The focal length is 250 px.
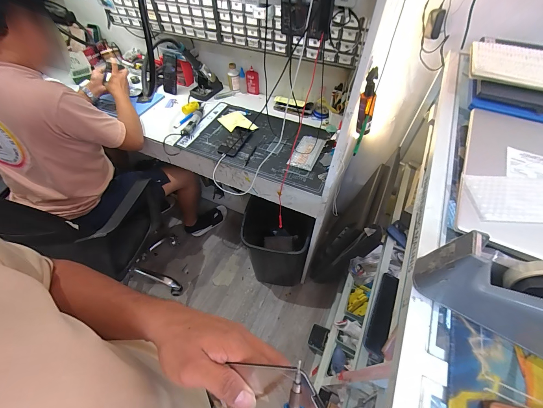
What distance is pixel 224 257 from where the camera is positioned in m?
1.52

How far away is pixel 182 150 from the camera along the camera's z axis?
930 millimetres

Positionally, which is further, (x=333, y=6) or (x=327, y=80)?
(x=327, y=80)

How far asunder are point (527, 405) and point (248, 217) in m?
1.34

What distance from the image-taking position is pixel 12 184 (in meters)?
0.82

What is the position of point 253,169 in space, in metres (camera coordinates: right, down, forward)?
(-0.061, -0.119, 0.876)

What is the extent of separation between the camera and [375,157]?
116.3cm

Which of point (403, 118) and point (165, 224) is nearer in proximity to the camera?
point (403, 118)

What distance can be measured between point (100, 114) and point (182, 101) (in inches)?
15.77

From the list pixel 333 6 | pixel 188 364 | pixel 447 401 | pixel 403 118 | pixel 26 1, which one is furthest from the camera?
pixel 403 118

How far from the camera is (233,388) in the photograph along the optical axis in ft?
0.75

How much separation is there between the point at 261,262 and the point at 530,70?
1317 mm

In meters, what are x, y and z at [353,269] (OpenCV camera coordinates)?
(0.340, 0.272, 1.039)

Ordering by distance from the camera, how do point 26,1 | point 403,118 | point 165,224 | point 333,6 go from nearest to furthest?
point 333,6 → point 26,1 → point 403,118 → point 165,224

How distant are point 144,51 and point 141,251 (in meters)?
0.92

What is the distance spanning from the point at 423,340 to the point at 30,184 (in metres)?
1.10

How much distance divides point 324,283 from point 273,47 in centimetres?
117.2

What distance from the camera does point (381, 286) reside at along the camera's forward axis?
0.78 meters

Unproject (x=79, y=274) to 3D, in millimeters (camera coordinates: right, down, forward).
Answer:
(-261, 96, 341)

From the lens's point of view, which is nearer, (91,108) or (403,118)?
(91,108)

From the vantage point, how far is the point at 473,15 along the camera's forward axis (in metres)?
0.67

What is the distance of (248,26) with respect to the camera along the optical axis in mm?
829

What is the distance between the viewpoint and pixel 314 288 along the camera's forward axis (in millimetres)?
1416
